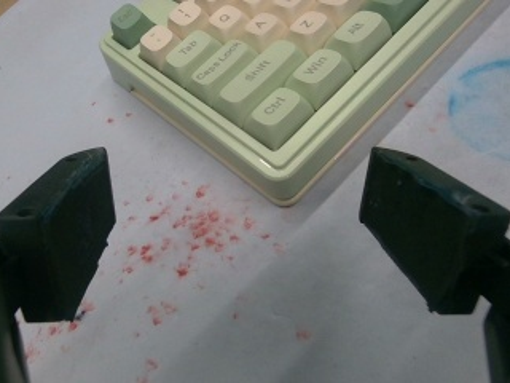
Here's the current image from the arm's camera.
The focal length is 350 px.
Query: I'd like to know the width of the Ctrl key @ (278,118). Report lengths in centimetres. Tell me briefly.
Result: Roughly 2.2 cm.
